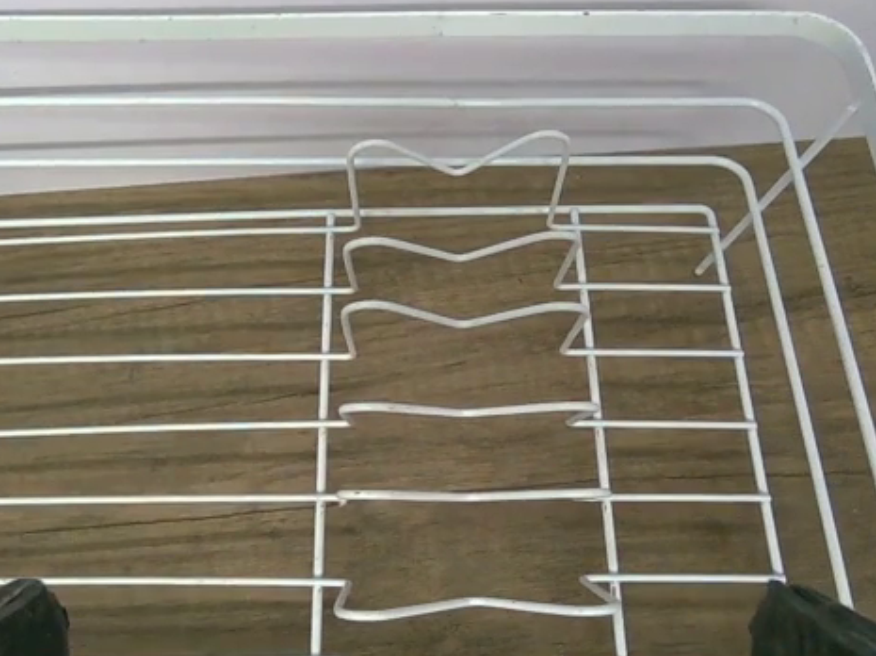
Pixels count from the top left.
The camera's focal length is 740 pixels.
Please say whether the rack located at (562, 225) lies to the right of the robot's hand. Format: JSON

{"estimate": true}

Along the approach axis, how far is the rack ahead of the jaws in m? Format: JSON

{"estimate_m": 0.278}

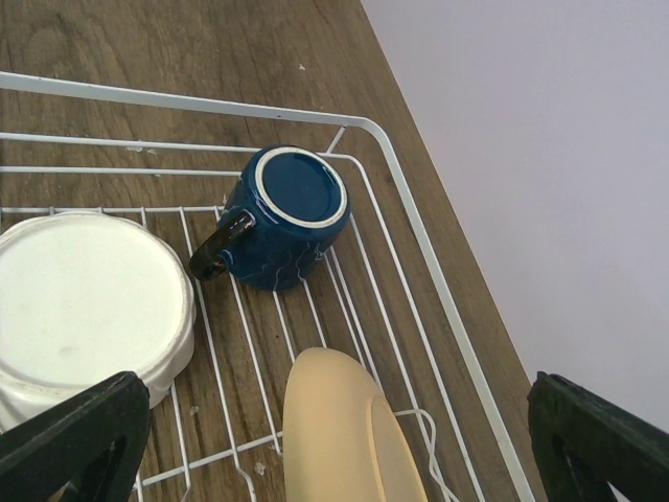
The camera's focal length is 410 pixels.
Please say whether the dark blue mug lies to the right of the robot's hand. Format: JSON

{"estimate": false}

Along the approach axis, how far is the dish rack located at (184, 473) ahead of the jaws in m? Format: JSON

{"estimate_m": 0.107}

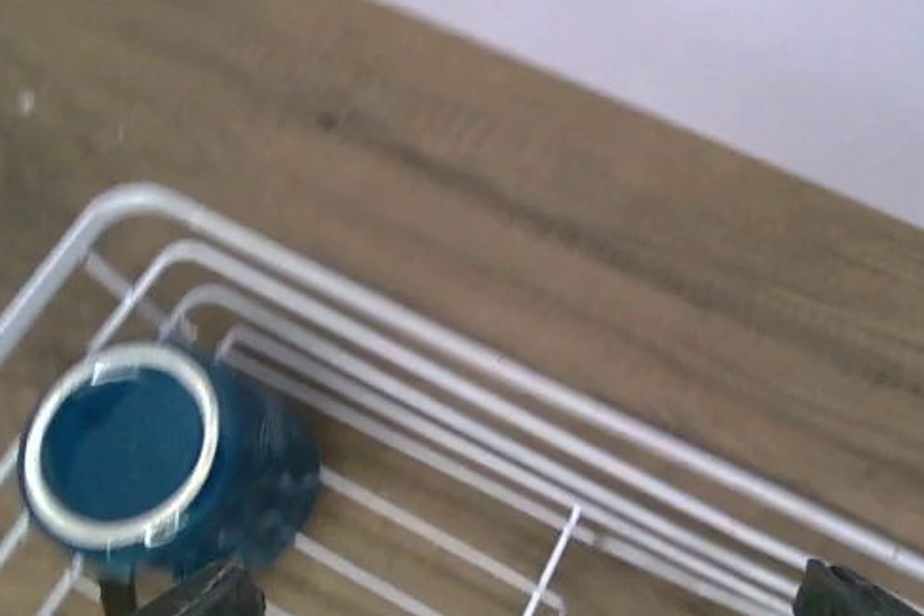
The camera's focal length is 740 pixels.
Please say whether the blue mug lies to the right of the robot's hand. Format: JSON

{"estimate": false}

Along the approach axis, how far is the dish rack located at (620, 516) ahead of the jaws in m? Format: JSON

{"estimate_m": 0.214}

